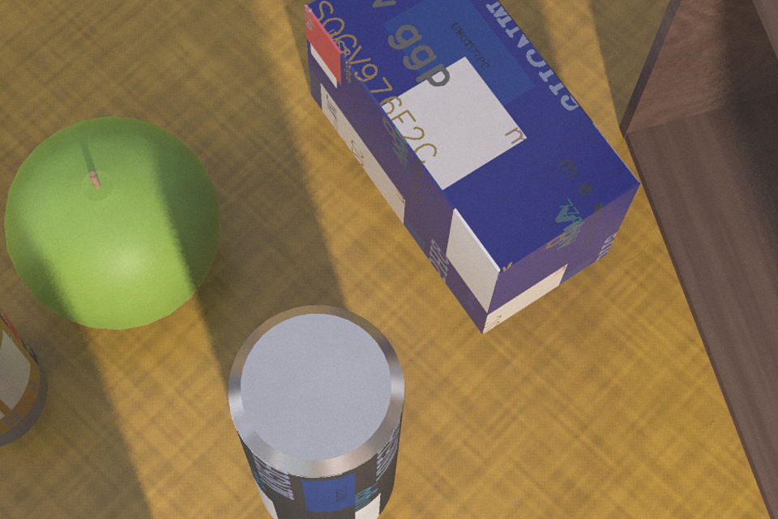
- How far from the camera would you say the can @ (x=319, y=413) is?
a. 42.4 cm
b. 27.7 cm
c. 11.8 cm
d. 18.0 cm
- a
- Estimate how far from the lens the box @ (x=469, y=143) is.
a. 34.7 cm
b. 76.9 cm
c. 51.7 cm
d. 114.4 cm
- c
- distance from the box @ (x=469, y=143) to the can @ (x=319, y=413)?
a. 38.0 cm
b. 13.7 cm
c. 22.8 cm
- b
